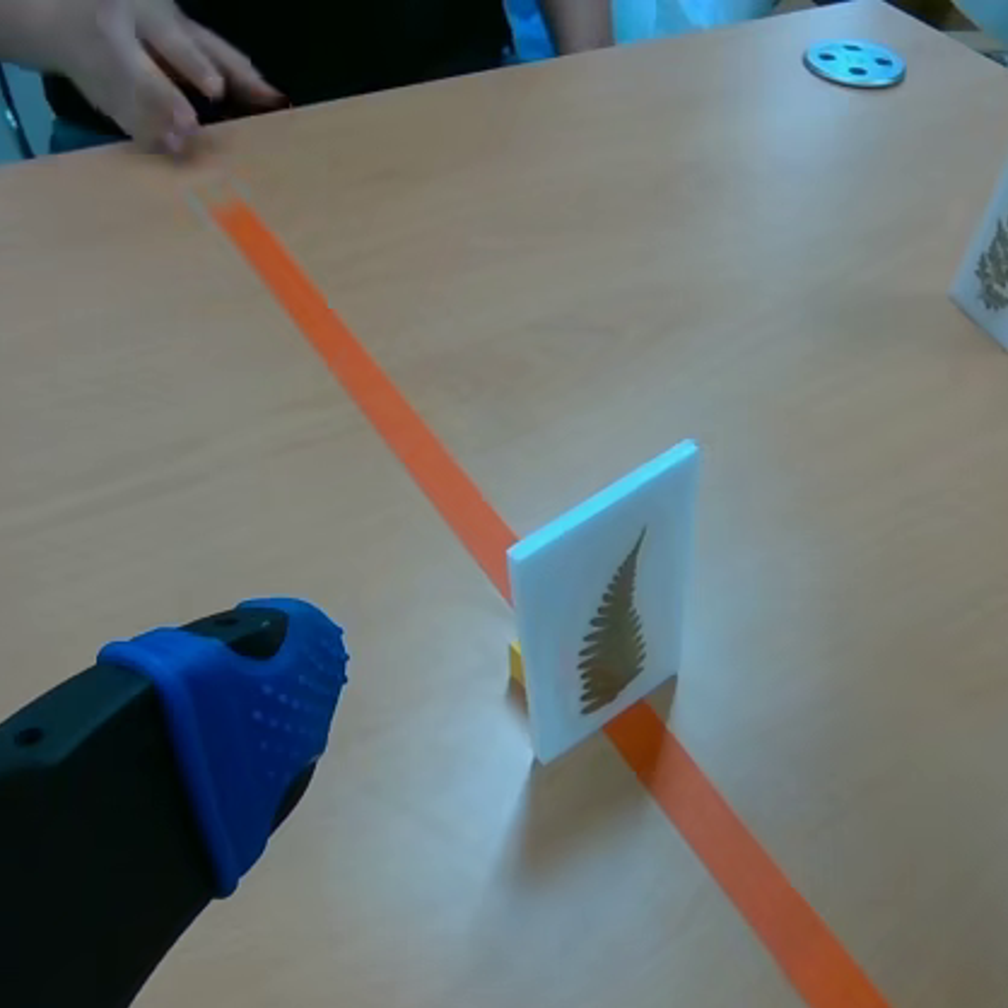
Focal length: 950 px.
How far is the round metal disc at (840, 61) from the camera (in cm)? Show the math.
Physical size ≈ 6.9 cm
Edges: (804, 58), (904, 68)
Apparent size = √((904 − 804)² + (68 − 58)²) = 100 px
Distance from the camera = focal length × physical size / apparent size = 950 × 6.9 / 100 = 65.5 cm
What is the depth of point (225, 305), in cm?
43.4
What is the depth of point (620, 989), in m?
0.27
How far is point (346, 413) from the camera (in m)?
0.40
